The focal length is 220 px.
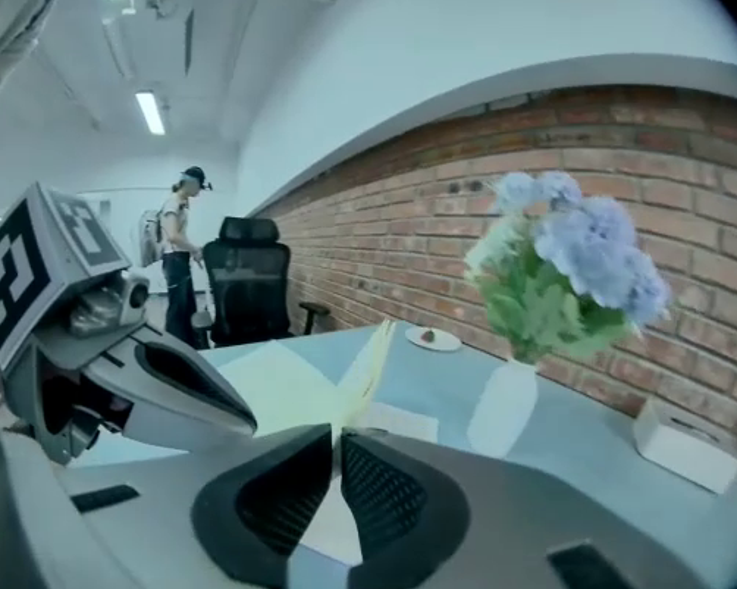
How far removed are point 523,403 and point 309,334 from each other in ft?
3.692

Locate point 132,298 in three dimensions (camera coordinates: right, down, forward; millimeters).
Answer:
(-145, -1, 93)

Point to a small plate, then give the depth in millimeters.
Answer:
[433, 337], 573 millimeters

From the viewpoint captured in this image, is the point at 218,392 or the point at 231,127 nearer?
the point at 218,392

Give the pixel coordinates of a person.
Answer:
[182,237]

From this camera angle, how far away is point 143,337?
3.93 inches

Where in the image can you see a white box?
(683, 450)

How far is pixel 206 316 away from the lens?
78.8cm

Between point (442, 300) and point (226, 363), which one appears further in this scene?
point (442, 300)

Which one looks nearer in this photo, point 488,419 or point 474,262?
point 488,419

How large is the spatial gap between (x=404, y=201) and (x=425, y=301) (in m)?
0.353

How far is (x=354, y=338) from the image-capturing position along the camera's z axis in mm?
567

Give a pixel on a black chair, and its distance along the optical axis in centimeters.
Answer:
(248, 290), 111.6 centimeters

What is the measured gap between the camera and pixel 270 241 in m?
1.207

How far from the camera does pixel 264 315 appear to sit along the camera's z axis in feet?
3.868

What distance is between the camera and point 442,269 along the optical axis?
65.5 cm

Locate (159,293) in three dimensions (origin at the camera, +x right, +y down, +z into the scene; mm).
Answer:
(-3606, -103, 2867)

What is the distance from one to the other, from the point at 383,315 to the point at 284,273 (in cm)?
71.5

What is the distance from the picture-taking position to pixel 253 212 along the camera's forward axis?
7.680 feet

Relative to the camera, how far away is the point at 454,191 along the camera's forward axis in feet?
2.003

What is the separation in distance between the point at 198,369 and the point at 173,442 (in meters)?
0.055

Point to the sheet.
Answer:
(370,362)
